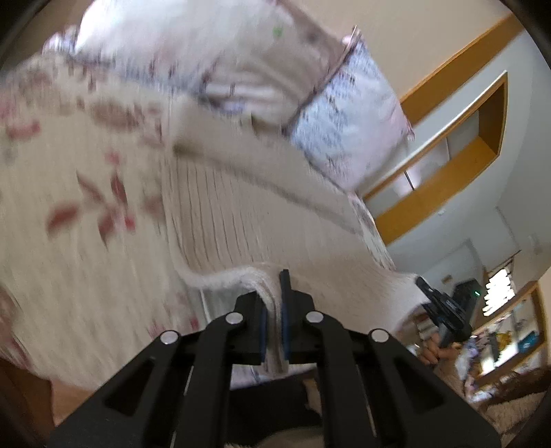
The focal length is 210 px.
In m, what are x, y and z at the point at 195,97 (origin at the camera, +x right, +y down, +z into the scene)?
(-0.156, -0.250, 0.341)

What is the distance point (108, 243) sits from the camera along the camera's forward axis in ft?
0.409

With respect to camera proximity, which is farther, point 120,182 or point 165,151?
point 165,151

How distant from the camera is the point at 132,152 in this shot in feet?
0.601

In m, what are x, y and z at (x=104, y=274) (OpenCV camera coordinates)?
(-0.121, 0.036, 0.111)

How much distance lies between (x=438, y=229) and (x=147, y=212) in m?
2.558

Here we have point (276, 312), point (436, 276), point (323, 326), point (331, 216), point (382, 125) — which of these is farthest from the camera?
point (436, 276)

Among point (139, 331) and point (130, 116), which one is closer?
point (139, 331)

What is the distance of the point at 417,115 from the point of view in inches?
25.03

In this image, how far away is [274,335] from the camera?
0.090m

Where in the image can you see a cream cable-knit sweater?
(248, 206)

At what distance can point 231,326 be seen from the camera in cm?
7.5

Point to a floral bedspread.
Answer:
(69, 206)

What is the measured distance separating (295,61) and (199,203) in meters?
0.371

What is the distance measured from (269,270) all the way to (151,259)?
0.330 feet

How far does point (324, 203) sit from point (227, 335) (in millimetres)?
437

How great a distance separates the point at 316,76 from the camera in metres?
0.416

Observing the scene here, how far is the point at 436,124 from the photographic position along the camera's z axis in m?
0.707

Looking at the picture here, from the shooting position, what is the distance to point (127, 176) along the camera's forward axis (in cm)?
16.6
